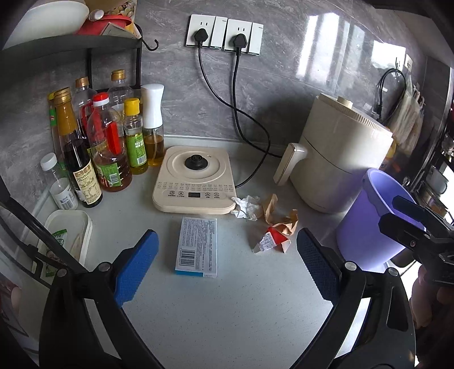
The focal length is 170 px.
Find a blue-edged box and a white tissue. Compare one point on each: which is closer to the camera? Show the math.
Blue-edged box: at (196, 247), depth: about 26.2 cm
White tissue: at (245, 207), depth: about 35.3 cm
Comparison: 26.2 < 35.3
Closer to the camera: blue-edged box
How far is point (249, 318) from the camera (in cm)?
20.0
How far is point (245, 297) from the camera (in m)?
0.227
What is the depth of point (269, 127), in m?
0.483
